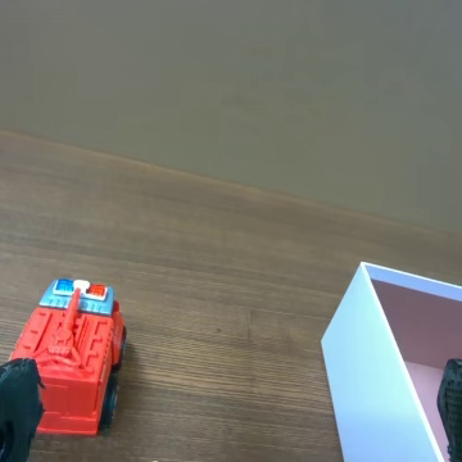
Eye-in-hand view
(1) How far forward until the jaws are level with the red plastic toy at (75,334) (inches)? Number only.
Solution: 4.1
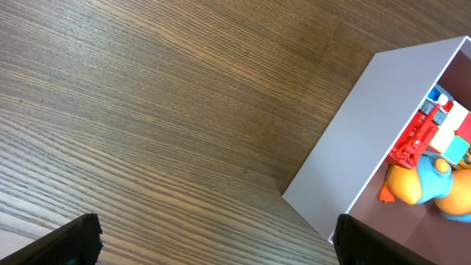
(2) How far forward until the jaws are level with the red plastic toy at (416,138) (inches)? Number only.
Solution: 5.2
